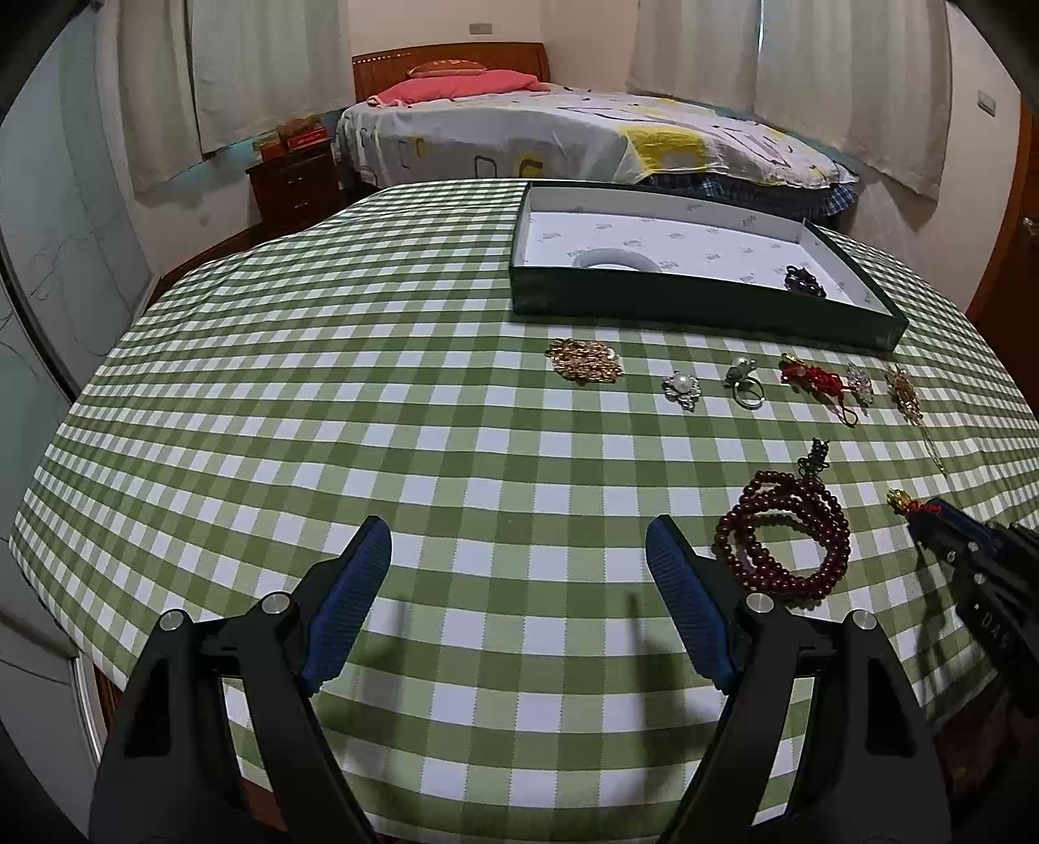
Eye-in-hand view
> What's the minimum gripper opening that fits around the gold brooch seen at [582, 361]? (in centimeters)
3.8 centimeters
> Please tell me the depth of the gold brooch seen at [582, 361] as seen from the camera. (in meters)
0.214 meters
